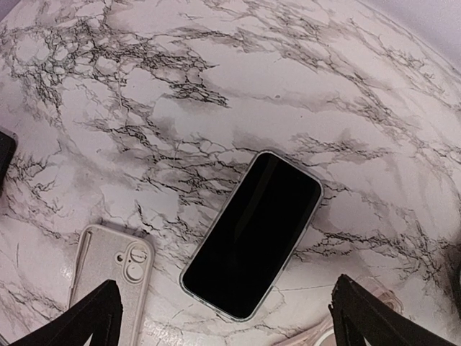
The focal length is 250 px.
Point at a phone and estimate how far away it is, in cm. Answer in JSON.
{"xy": [233, 272], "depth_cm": 20.2}
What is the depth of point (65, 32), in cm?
28.7
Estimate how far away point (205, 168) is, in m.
0.236
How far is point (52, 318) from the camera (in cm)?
18.9
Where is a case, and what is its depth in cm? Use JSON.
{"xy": [217, 309], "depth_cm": 19.4}
